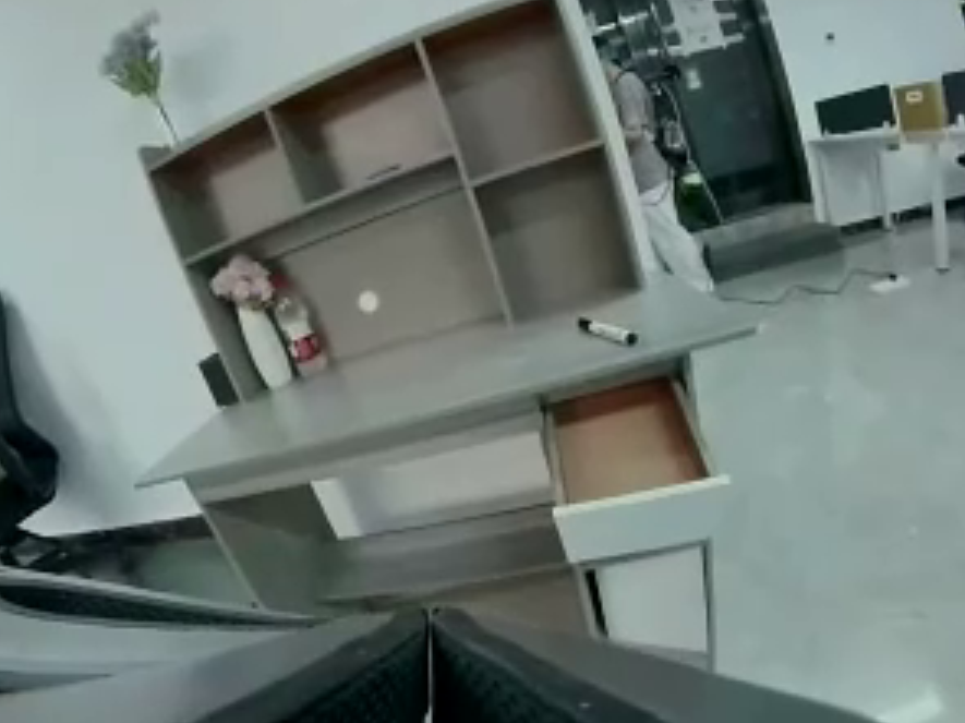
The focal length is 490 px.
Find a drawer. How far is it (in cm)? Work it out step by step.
Position in the image: (626, 446)
Endpoints: (557, 486), (704, 455)
Apparent span = sqrt((704 - 557)**2 + (486 - 455)**2) = 150 px
Actual span ~ 19.8 cm
Depth = focal length * actual span / apparent span = 490 * 19.8 / 150 = 64.7 cm
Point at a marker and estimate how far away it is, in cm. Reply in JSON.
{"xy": [606, 332], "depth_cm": 67.3}
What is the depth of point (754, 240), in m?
2.856
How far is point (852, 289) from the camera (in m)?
2.075
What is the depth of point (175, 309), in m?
1.207
